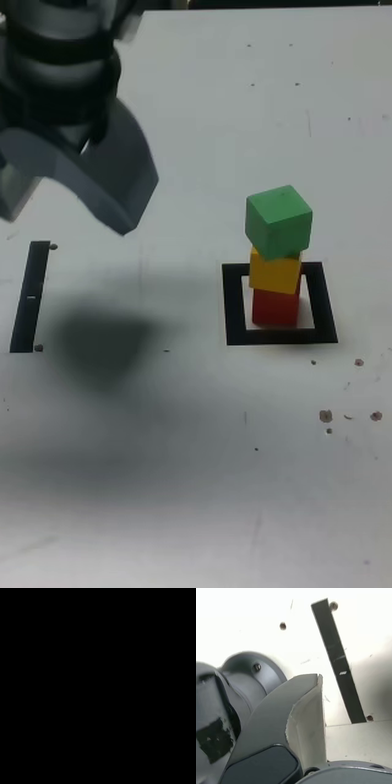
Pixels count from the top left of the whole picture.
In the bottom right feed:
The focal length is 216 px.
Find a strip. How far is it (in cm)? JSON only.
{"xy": [338, 663], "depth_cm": 24.4}
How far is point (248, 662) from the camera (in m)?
0.265
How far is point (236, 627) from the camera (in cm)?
26.6
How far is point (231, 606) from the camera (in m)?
0.256
